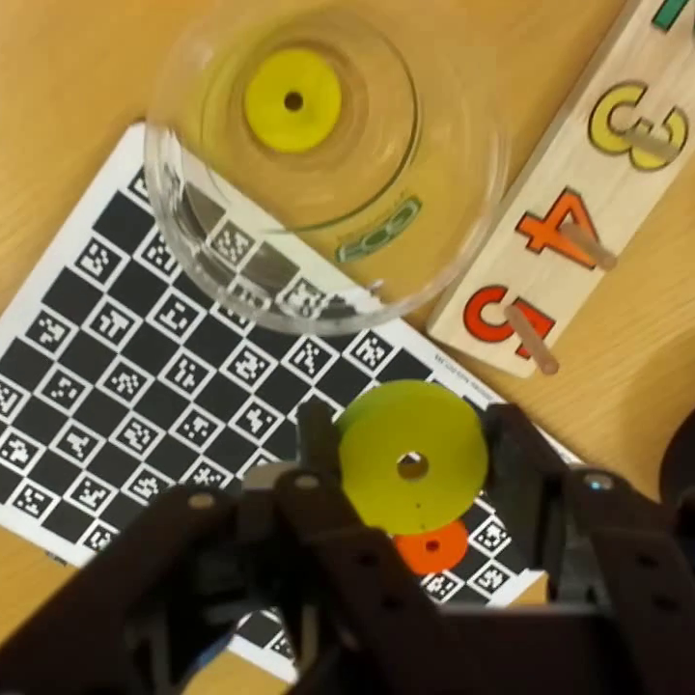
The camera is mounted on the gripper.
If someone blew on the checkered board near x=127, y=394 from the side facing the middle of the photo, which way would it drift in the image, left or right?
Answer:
left
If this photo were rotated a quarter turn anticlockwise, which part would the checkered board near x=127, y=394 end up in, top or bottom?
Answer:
bottom
